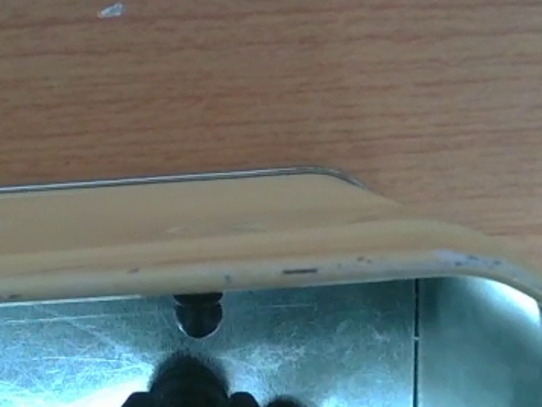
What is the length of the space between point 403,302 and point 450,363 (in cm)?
1.4

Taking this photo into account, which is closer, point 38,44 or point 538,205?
point 38,44

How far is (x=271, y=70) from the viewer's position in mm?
107

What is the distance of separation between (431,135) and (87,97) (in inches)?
2.48

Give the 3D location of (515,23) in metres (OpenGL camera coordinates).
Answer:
(0.043, 0.032, -0.113)

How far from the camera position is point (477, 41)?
11.3 cm

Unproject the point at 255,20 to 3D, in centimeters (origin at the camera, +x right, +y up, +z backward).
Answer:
(-0.3, 3.2, -10.5)

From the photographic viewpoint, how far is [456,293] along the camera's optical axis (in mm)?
102

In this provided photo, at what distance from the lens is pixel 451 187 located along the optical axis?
11.7 centimetres

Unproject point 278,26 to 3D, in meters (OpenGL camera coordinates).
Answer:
(0.001, 0.031, -0.106)

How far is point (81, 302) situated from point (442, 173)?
0.235 ft

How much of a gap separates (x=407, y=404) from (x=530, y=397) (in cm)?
4.4

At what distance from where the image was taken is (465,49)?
0.11 m

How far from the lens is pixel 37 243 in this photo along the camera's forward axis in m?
0.06

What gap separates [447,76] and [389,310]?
0.144 feet

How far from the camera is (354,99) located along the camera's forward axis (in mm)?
111

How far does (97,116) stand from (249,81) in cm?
2.8

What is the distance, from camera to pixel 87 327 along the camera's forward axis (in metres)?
0.11

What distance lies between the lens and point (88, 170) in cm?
10.5
